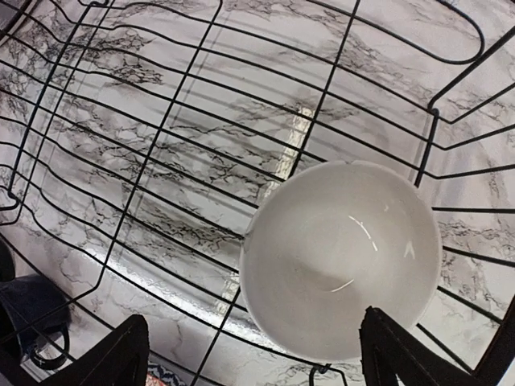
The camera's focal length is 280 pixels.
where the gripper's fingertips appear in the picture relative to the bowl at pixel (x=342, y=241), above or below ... below
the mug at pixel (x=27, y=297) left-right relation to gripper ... left
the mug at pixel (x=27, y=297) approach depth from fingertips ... 3.0 inches
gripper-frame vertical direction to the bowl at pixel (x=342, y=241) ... down
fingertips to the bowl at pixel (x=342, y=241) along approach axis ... 4.0 inches
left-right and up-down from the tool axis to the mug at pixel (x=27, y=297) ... left by 8.9 inches, down by 3.9 inches
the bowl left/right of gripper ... right
